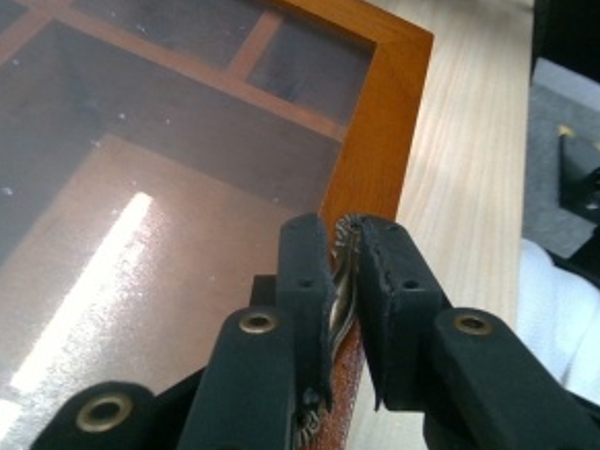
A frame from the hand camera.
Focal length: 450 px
- the point at [477, 221] or the point at [559, 199] in front: the point at [477, 221]
- Euclidean the point at [578, 180]–the point at [450, 157]: 1.34 m
- the point at [442, 126] distance to camera: 0.25 m
